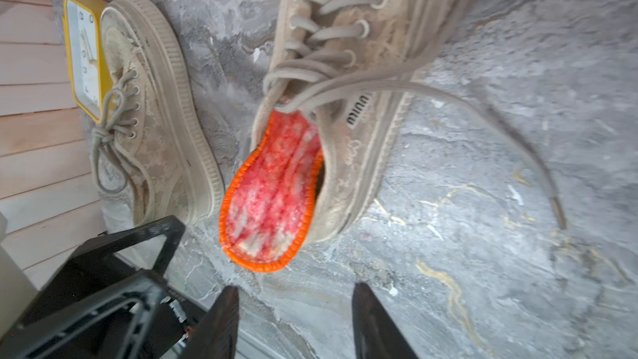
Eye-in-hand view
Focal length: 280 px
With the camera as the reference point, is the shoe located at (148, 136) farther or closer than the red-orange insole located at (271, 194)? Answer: farther
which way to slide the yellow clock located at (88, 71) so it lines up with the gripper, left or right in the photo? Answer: right
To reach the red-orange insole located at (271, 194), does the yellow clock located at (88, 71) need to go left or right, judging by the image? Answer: right
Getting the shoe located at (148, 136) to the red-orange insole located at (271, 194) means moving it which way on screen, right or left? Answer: right
